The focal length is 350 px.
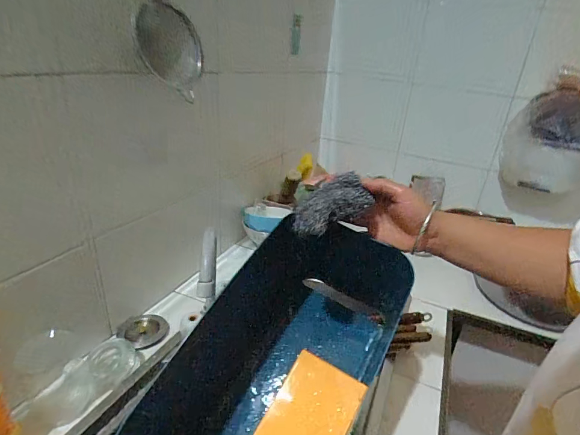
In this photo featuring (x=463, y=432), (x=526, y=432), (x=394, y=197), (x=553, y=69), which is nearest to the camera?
(x=526, y=432)

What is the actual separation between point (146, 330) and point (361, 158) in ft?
3.829

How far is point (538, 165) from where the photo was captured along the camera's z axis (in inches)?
36.82

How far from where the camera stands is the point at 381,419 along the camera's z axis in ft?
1.757

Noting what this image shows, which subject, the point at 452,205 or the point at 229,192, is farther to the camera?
the point at 452,205

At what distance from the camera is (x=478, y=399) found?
864 millimetres

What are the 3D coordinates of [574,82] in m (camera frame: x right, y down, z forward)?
(0.784, -0.373, 0.890)

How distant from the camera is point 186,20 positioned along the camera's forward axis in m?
0.617

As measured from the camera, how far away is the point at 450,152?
115.9cm

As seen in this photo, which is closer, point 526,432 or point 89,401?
point 526,432

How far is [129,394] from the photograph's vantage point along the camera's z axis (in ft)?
1.896

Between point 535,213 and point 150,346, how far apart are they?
1.128 m

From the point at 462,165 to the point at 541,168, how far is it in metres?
0.243

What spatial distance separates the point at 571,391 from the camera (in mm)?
209

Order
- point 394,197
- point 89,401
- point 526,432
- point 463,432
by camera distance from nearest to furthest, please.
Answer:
point 526,432 → point 394,197 → point 89,401 → point 463,432

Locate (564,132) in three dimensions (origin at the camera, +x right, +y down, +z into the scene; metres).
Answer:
(0.761, -0.236, 0.902)

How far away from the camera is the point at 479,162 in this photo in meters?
1.117

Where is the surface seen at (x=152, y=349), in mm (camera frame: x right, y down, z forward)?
(-246, 238, 660)

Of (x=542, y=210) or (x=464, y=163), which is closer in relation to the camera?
(x=542, y=210)

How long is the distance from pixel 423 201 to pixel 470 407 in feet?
2.160

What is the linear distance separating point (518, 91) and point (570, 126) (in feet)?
0.668

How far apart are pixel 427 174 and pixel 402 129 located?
0.187 meters

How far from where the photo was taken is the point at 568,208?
3.248 ft
